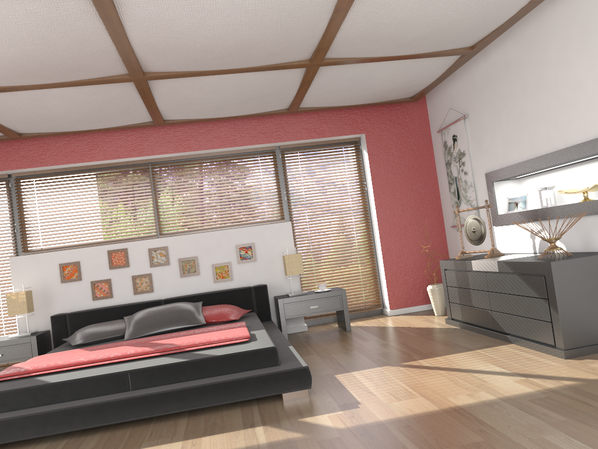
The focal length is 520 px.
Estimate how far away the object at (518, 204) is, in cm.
472.3
